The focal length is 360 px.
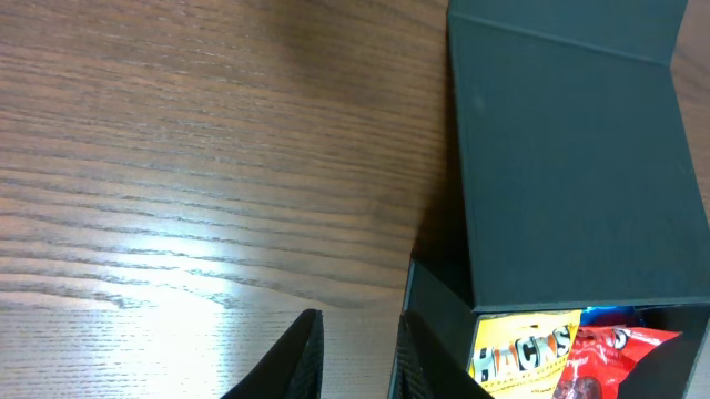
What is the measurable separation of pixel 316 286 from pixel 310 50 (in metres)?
0.151

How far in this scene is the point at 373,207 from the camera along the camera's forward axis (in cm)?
24.5

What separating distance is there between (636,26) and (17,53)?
1.281 feet

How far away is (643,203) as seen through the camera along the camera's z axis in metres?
0.238

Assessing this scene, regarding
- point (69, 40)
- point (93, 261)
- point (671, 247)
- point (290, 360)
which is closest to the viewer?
point (290, 360)

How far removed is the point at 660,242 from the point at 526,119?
12.2cm

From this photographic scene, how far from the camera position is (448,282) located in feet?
0.722

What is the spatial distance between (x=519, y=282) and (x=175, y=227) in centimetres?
19.8

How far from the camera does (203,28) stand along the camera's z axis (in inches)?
7.59

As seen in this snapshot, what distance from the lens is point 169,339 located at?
0.748ft

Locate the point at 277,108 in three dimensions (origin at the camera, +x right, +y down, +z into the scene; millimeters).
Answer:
(-48, -54, 213)

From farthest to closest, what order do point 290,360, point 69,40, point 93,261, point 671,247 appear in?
point 671,247, point 93,261, point 69,40, point 290,360

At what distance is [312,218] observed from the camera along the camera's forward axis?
23.5cm

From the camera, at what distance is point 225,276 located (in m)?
0.228

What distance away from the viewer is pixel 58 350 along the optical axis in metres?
0.211

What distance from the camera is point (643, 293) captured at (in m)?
0.217

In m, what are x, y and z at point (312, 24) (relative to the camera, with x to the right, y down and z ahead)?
(-0.027, -0.101, 0.207)

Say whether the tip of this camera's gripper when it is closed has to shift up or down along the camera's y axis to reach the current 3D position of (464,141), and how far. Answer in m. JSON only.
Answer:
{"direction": "up", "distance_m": 0.067}

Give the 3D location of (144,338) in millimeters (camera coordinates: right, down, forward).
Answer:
(-134, 87, 223)

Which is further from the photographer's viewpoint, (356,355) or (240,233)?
(356,355)

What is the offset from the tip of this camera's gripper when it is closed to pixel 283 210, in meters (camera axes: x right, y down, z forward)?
(-0.047, -0.027, 0.133)

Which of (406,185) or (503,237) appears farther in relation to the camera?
(406,185)

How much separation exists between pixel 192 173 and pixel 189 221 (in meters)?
0.029

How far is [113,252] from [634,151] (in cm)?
34.2

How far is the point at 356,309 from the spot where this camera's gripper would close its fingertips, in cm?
17.1

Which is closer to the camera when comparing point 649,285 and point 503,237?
point 503,237

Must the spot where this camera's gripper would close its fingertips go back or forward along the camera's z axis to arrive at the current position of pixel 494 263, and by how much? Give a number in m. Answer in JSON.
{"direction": "forward", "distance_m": 0.096}
